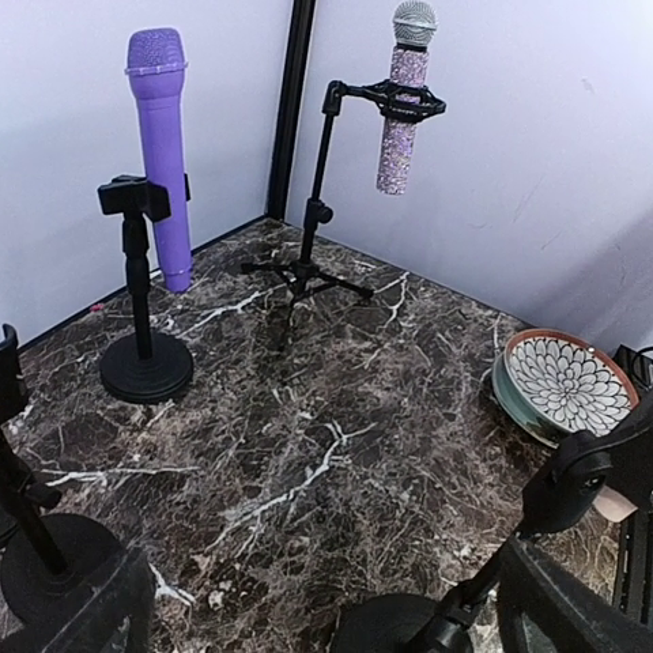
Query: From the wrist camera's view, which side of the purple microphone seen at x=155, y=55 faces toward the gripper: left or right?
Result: right
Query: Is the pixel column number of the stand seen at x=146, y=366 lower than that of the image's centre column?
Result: yes
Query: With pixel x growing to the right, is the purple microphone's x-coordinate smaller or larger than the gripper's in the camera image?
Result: smaller
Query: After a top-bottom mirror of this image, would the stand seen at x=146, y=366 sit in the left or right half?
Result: left
